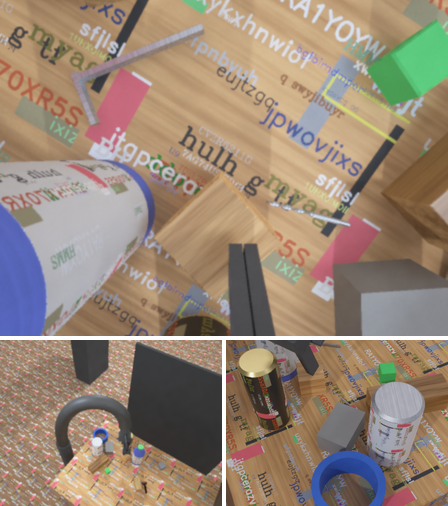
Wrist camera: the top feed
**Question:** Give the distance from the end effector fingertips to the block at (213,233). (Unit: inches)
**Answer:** 0.8 in

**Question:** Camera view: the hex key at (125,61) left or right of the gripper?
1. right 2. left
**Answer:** 2

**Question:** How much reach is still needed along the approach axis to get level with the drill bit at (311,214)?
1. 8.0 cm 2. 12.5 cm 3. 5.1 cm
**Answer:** 3

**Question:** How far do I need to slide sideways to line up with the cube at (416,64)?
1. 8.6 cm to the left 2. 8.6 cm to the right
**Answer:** 2

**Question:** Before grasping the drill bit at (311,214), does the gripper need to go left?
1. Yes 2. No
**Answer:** 2

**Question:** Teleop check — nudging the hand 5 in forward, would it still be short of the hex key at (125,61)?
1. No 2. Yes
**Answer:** 1

